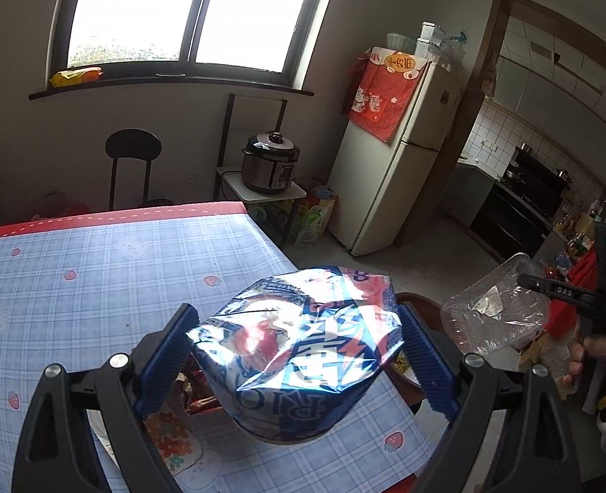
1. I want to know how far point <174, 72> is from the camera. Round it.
about 3 ft
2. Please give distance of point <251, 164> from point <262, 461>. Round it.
about 4 ft
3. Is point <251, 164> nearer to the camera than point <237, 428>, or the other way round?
point <237, 428>
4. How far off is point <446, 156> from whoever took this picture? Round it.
about 5 ft
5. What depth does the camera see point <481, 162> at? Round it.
about 9 ft
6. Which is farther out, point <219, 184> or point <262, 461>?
point <219, 184>
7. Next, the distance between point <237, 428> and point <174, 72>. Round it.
about 5 ft
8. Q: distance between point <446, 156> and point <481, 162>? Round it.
about 6 ft
